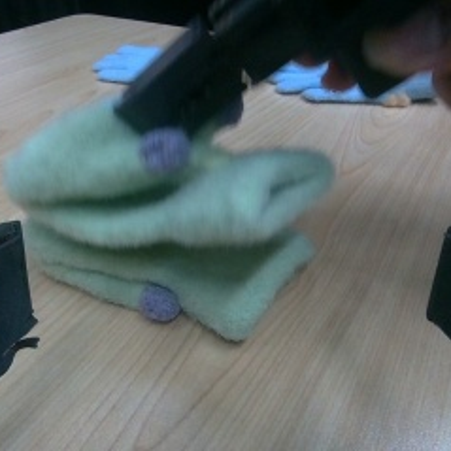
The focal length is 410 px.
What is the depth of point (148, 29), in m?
0.52
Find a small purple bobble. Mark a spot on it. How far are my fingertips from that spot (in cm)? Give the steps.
Where the fingertips would meet: at (227, 248), depth ≈ 11.2 cm
Small purple bobble: at (161, 308), depth ≈ 15.1 cm
Forward = object depth − fingertip depth = 15.1 − 11.2 = 3.9 cm
Right of the fingertips ≈ -2.1 cm
Down from the fingertips ≈ 2.5 cm
Distance = √(forward² + right² + down²) = √(3.9² + (-2.1)² + 2.5²) = 5.1 cm
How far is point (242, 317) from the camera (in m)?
0.14
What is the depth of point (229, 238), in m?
0.13
